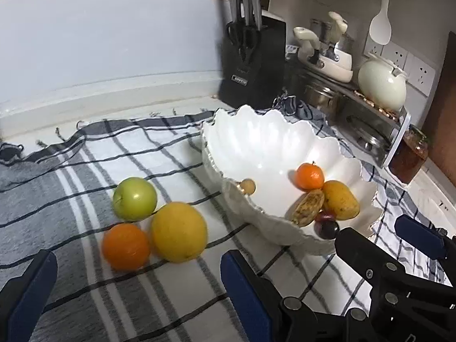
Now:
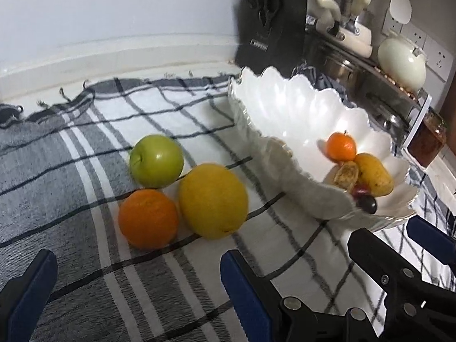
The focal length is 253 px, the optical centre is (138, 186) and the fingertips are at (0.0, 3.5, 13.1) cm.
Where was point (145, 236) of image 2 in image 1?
[123, 260]
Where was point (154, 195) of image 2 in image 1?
[131, 228]
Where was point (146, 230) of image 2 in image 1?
[124, 255]
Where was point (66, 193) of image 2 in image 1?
[62, 225]
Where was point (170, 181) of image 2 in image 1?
[145, 216]
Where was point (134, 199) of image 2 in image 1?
[115, 231]
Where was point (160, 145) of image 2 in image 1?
[137, 187]
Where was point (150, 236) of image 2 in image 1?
[127, 260]
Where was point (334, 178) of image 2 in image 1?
[296, 208]
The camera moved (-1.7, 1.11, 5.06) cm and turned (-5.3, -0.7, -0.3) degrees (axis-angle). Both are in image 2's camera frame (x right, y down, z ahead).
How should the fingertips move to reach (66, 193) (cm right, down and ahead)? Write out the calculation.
In image 1: (62, 225)
Lens distortion: small
With the camera's turn undone = (62, 225) rotated by (5.3, 0.7, 0.3) degrees = (66, 201)
Parallax in y = 201 - 193 = 8 px, too small to triangulate
Estimated depth ≈ 22.7 cm
Right of the camera ≈ -6.6 cm
Down from the camera ≈ 0.7 cm
Offset = (right, down, depth) - fingertips = (-6.6, 0.7, 22.7) - (0.0, 3.5, 13.1) = (-6.6, -2.8, 9.6) cm
Between the fingers? no
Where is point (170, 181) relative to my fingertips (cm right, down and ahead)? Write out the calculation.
In image 1: (145, 216)
Lens distortion: small
With the camera's turn undone = (145, 216) rotated by (5.3, 0.7, 0.3) degrees = (148, 193)
Parallax in x = 148 - 170 = -22 px
Pixels from centre = 148 - 138 = 10 px
Depth = (focal length * move right - pixels from centre * move ahead) / parallax = (253 * (-1.7) - 10 * 5.06) / (-22) = (-430.1 - 50.6) / (-22) = -480.7 / (-22) = 21.8 cm
Right of the camera = (x - centre x) * depth / focal length = (170 - 138) * 21.8 / 253 = 2.8 cm
Down from the camera = (y - centre y) * depth / focal length = (181 - 186) * 21.8 / 253 = -0.4 cm
Offset = (right, down, depth) - fingertips = (2.8, -0.4, 21.8) - (0.0, 3.5, 13.1) = (2.8, -3.9, 8.7) cm
Between the fingers? no
